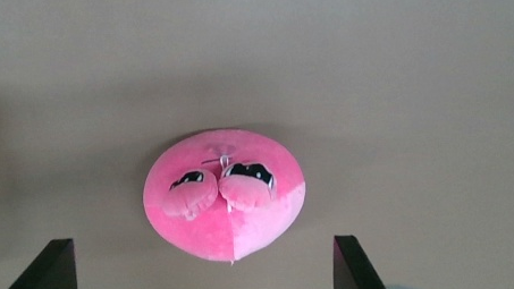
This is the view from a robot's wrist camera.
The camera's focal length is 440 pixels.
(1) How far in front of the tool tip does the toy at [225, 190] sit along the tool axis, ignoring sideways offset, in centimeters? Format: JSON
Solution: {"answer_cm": 25.2}
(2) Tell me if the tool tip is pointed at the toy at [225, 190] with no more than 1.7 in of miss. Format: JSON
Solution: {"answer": false}
